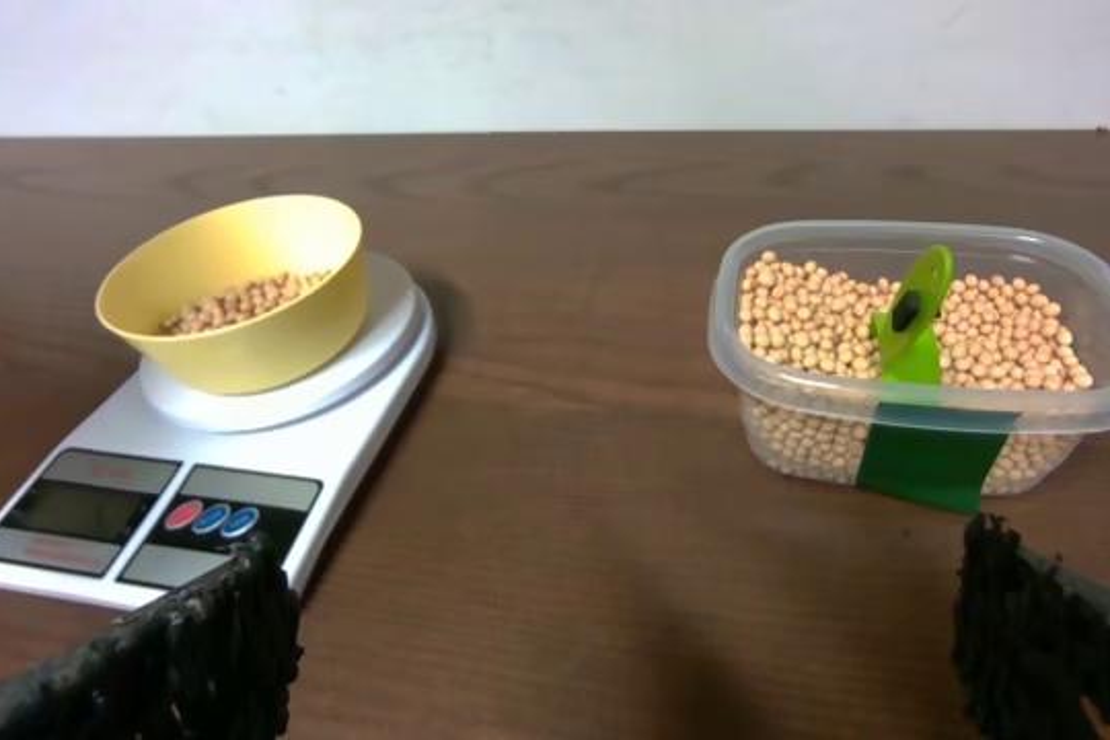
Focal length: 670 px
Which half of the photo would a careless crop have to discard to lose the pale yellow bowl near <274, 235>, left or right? Left.
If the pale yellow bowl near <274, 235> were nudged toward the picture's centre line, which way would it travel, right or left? Right.
